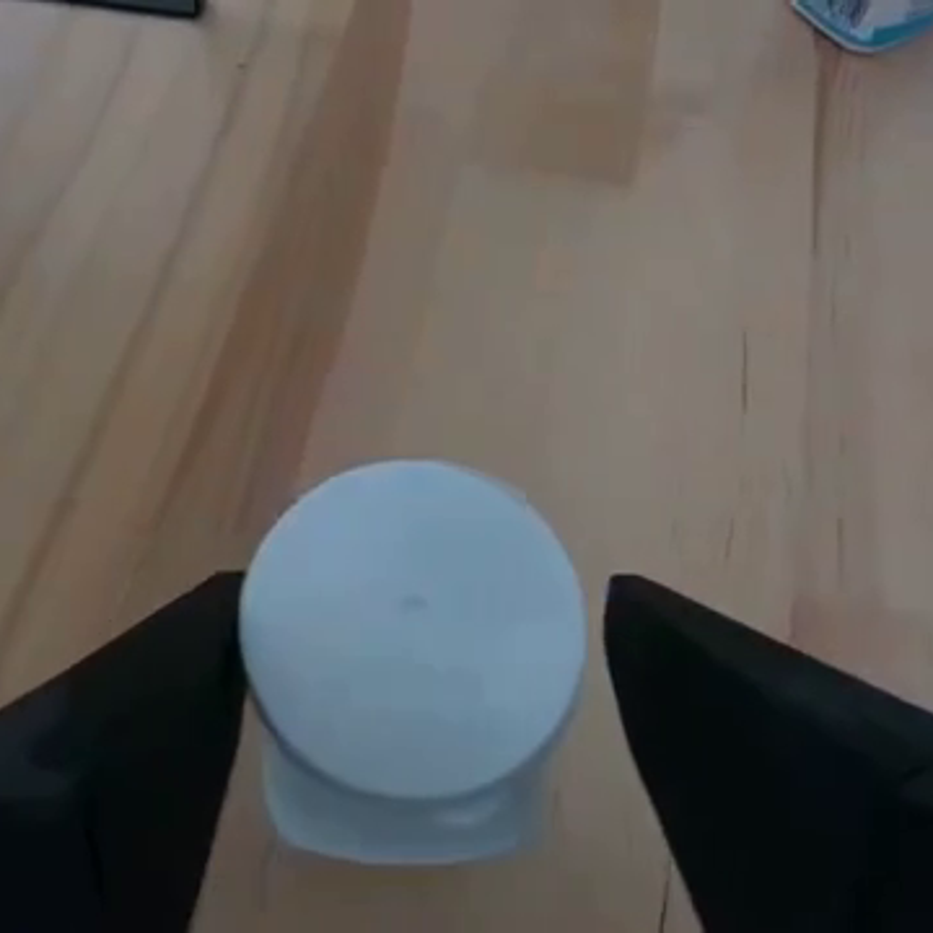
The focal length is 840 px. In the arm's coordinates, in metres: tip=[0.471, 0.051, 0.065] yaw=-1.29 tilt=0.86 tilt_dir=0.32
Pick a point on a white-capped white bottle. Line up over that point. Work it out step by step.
White-capped white bottle: at (413, 636)
Going straight down, the gripper lands at: (443, 621)
Error right in the picture ≈ -0.004 m
Error up in the picture ≈ -0.008 m
Picture right, in the arm's axes = (cos(yaw), sin(yaw)) = (cos(-1.29), sin(-1.29)) = (0.277, -0.961)
Picture up, in the arm's axes = (-sin(yaw), cos(yaw)) = (0.961, 0.277)
Move = error right * picture right + error up * picture up = -0.004 * (0.277, -0.961) + (-0.008) * (0.961, 0.277) = (-0.009, 0.002) m
New position = tip + move = (0.471, 0.051) + (-0.009, 0.002) = (0.462, 0.053) m
Length of the move = sqrt((-0.009)^2 + 0.002^2) = 0.009 m
Lined up already (within 0.02 m)? 0.009 < 0.02, so yes
